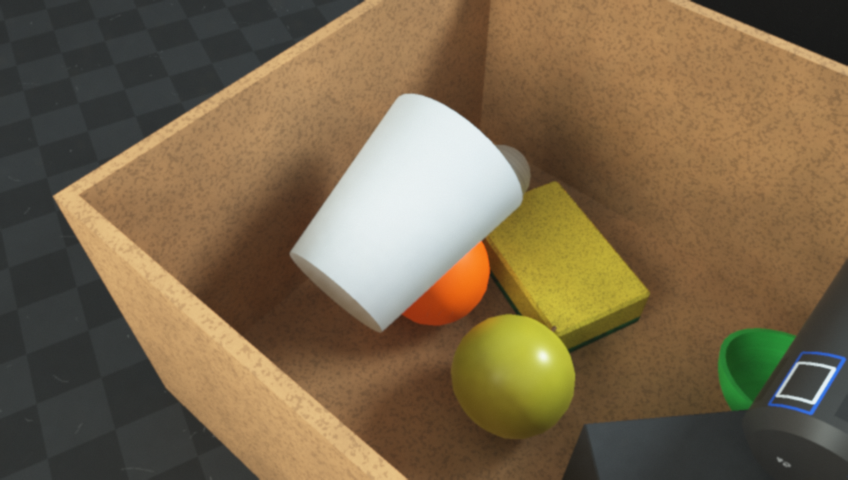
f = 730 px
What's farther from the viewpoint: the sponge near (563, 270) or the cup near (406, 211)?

the sponge

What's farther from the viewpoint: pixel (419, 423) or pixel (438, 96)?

pixel (438, 96)

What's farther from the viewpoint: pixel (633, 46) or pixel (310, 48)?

pixel (633, 46)

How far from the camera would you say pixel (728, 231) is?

45.8 cm

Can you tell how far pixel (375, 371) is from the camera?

43.7 cm

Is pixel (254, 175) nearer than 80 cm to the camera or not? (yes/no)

yes

